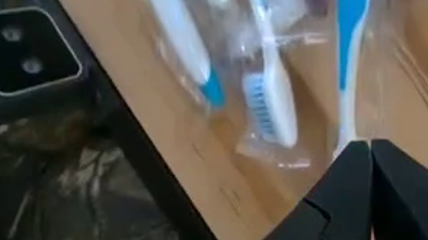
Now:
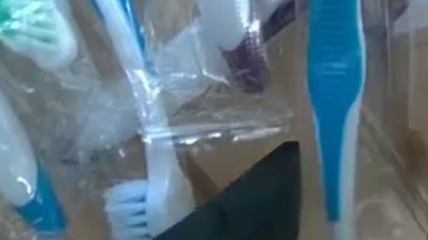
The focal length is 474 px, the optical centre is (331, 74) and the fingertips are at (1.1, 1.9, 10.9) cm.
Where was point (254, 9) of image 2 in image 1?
out of view
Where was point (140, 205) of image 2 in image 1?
[259, 84]
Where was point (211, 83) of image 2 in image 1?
[296, 11]
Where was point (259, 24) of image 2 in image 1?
out of view
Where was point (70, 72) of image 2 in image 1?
[226, 8]
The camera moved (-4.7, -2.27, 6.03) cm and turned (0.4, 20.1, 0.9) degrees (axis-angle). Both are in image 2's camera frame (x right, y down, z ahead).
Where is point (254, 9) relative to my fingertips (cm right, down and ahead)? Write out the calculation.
In image 1: out of view, so can't triangulate
Estimated depth ≈ 9.8 cm
Right of the camera = (x - centre x) · depth / focal length = (254 - 331) · 9.8 / 474 = -1.6 cm
Down from the camera = (y - centre y) · depth / focal length = (9 - 74) · 9.8 / 474 = -1.3 cm
Offset = (right, down, depth) - fingertips = (-1.6, -1.3, 9.8) - (1.1, 1.9, 10.9) = (-2.7, -3.2, -1.1) cm
Is that point where the fingertips would close? no
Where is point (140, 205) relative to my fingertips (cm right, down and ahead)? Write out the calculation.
In image 1: (259, 84)
Lens distortion: small
With the camera's turn undone = (259, 84) rotated by (-0.4, -20.1, -0.9) degrees = (71, 92)
Disparity in y = 92 - 205 = -113 px
Pixels from centre = 92 - 74 = 18 px
Depth = (focal length · move down - pixels from centre · move ahead) / disparity = (474 · (-2.27) - 18 · 6.03) / (-113) = (-1075.98 - 108.54) / (-113) = -1184.52 / (-113) = 10.5 cm
Right of the camera = (x - centre x) · depth / focal length = (140 - 331) · 10.5 / 474 = -4.2 cm
Down from the camera = (y - centre y) · depth / focal length = (205 - 74) · 10.5 / 474 = 2.9 cm
Offset = (right, down, depth) - fingertips = (-4.2, 2.9, 10.5) - (1.1, 1.9, 10.9) = (-5.3, 1.0, -0.4) cm
Is that point where the fingertips would close? no
